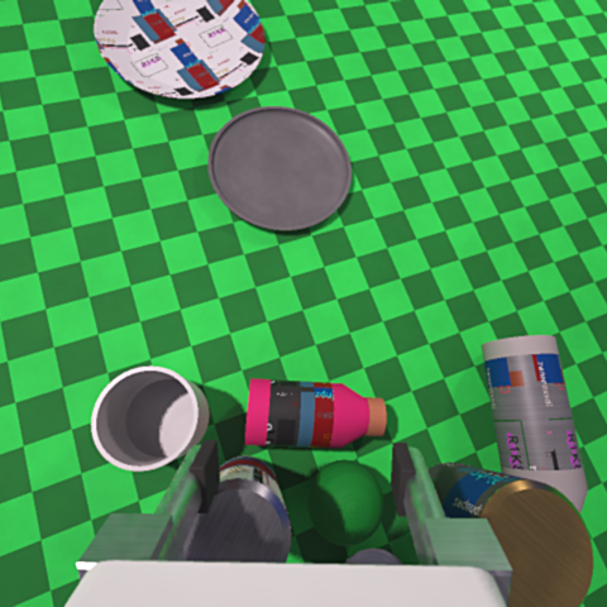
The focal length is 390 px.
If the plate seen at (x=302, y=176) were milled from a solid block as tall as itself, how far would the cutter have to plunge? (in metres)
0.008

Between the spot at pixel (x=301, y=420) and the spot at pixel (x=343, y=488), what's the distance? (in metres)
0.054

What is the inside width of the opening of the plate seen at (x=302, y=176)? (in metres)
0.133

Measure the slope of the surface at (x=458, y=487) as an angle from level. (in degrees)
90

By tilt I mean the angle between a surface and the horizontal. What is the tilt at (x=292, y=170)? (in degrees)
0

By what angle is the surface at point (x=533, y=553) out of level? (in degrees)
0

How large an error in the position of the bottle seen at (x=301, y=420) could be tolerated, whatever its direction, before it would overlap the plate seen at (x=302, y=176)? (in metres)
0.139

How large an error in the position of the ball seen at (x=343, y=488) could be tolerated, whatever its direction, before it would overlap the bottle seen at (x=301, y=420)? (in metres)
0.008

